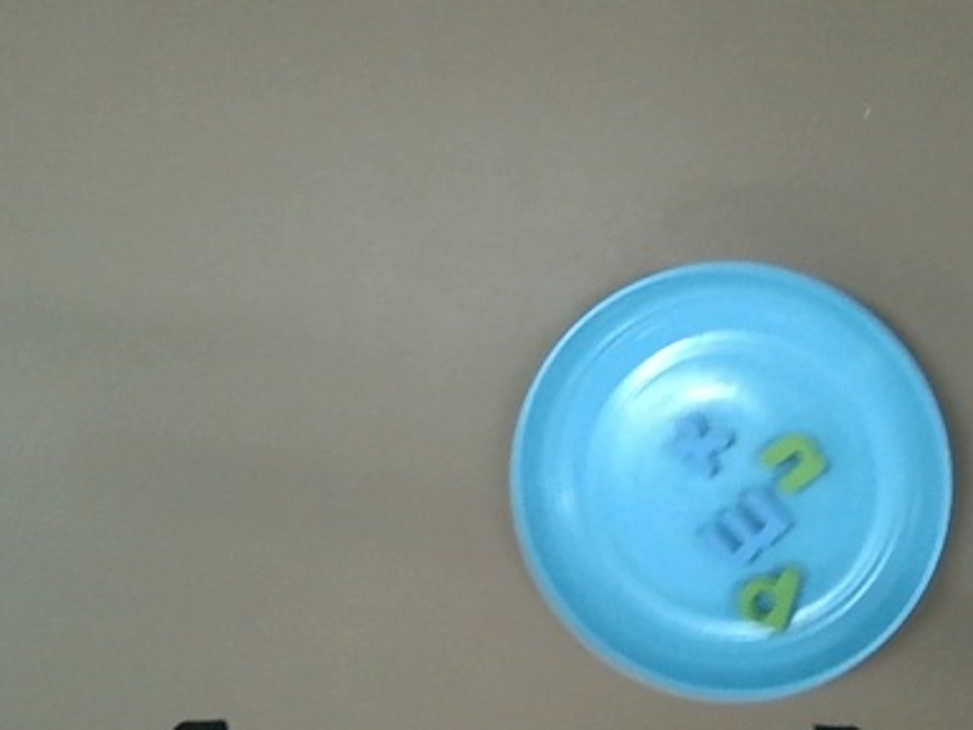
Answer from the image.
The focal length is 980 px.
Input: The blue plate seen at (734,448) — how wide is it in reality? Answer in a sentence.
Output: The estimated width of the blue plate seen at (734,448) is 20.0 centimeters.
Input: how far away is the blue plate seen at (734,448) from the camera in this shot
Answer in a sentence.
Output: From the look of it, the blue plate seen at (734,448) is 46.3 centimeters from the camera.
